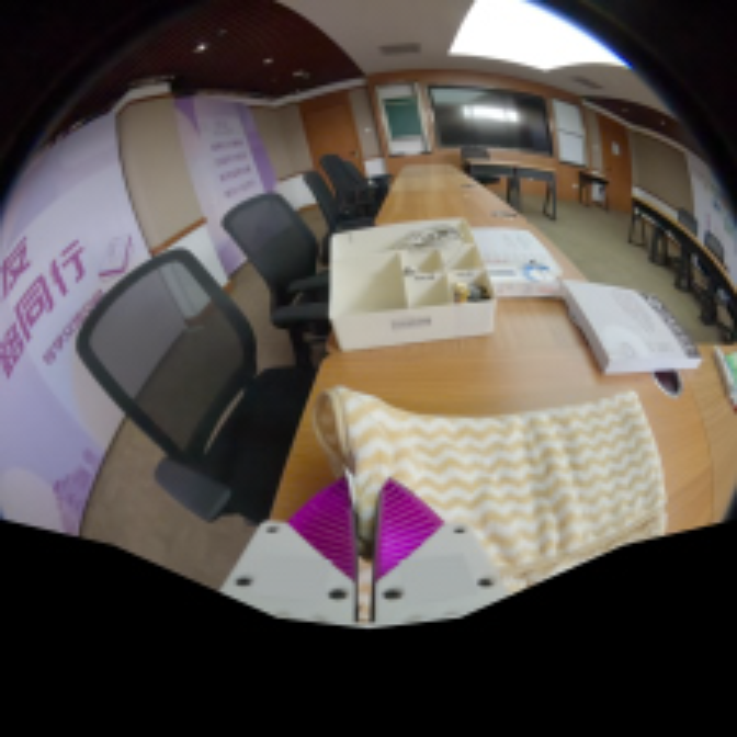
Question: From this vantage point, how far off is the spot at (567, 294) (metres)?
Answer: Depth: 0.379 metres.

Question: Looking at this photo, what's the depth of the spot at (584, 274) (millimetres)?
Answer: Around 1848 millimetres.

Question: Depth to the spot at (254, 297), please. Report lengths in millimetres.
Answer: Around 2483 millimetres.

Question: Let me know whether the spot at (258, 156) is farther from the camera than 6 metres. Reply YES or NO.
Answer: NO.

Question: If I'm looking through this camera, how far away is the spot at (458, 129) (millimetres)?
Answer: 3525 millimetres.

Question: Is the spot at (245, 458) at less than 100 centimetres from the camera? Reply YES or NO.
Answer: YES.

